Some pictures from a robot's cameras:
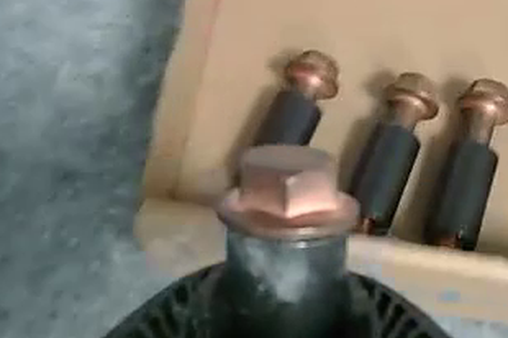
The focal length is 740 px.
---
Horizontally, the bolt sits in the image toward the right.
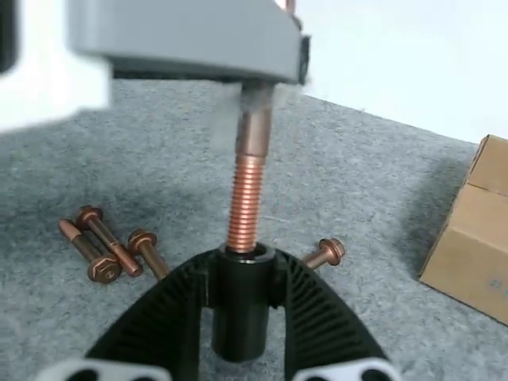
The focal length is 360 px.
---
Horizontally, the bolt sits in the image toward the left.
